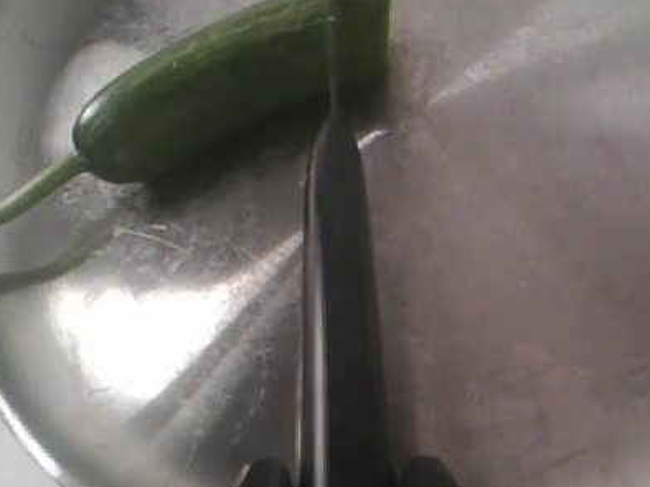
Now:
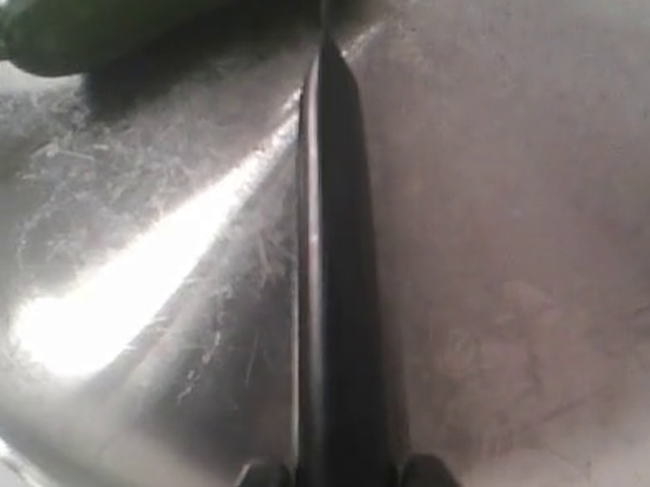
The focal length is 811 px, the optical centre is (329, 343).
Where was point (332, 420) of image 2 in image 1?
moved
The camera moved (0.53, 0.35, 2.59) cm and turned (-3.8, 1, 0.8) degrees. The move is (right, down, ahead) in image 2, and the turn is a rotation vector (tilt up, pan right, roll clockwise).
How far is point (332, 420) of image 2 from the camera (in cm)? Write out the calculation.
In image 1: it moved, so can't triangulate
Depth: about 12.2 cm
